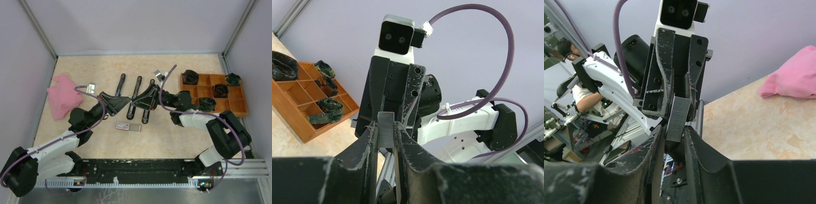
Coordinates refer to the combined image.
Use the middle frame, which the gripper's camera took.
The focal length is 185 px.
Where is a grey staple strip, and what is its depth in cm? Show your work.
Location: (386, 120)
Endpoints: (385, 111), (385, 147)
Size in pixels = 147 − 111 = 36 px
Real size ≈ 2.8 cm
Distance from the camera = focal length × real size / size in pixels = 185 × 2.8 / 36 = 14.4 cm
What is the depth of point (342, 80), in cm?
82.0
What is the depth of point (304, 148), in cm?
46.9
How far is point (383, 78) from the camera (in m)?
0.214
